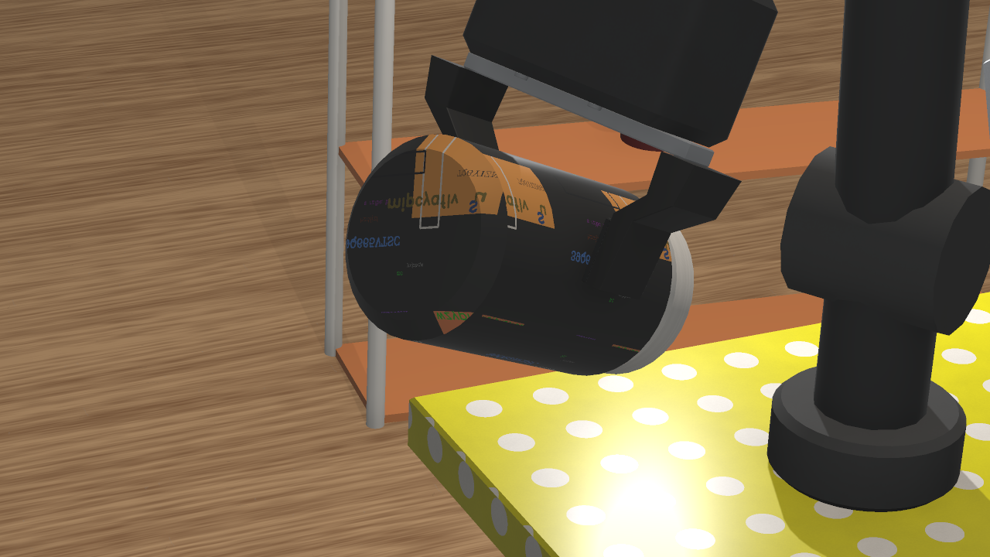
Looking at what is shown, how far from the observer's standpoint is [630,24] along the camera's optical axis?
81.3 centimetres

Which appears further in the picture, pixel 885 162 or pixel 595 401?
pixel 595 401

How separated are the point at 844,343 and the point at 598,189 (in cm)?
32.5

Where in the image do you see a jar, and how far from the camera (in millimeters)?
(503,261), 792 millimeters

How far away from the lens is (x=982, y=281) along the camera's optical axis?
3.790ft

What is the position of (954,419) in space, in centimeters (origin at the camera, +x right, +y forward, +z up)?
(21.6, 117.0, -6.6)

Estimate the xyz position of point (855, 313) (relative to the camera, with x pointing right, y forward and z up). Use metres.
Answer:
(0.165, 1.137, -0.016)

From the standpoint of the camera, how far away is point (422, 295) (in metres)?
0.80

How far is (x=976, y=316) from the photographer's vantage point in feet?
4.44

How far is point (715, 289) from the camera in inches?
110.77

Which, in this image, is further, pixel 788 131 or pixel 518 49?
pixel 788 131

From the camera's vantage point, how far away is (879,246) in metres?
1.11

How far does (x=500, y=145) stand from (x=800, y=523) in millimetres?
1426

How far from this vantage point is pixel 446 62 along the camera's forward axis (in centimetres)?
87.0

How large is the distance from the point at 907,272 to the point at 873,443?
0.290ft

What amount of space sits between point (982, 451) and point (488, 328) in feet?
1.57

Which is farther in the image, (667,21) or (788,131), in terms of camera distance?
(788,131)

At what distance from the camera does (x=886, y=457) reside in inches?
44.96
